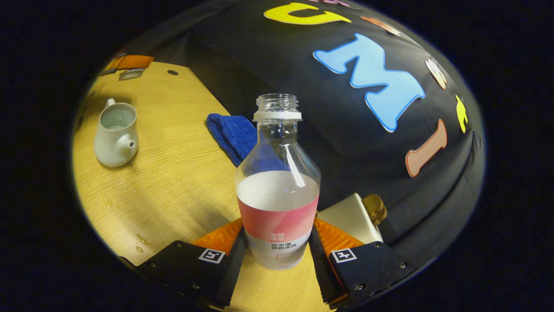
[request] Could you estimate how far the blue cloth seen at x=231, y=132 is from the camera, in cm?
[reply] 30.6 centimeters
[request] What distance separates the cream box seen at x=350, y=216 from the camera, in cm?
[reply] 27.3 centimeters
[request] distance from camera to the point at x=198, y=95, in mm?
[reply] 357 millimeters
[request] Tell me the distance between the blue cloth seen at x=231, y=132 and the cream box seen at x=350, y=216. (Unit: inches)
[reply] 14.4 inches
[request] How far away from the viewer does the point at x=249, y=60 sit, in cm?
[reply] 33.8 centimeters
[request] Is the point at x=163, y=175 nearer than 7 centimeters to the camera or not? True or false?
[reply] false
